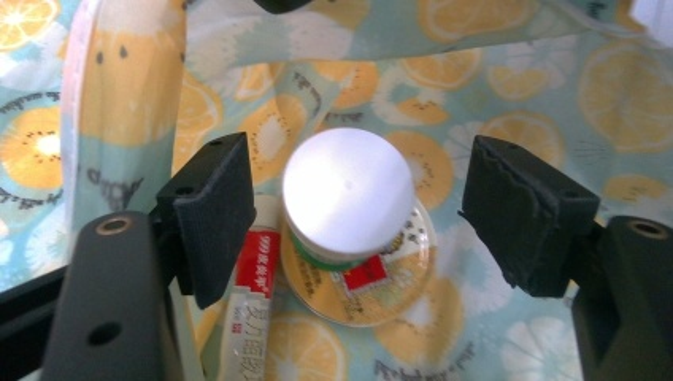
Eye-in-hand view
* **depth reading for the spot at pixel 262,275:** 14.9 cm
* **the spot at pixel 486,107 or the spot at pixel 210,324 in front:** the spot at pixel 210,324
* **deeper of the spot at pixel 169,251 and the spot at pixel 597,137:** the spot at pixel 597,137
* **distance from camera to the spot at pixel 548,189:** 7.5 cm
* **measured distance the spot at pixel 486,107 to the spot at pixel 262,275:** 16.2 cm
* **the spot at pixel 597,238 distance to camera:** 7.2 cm
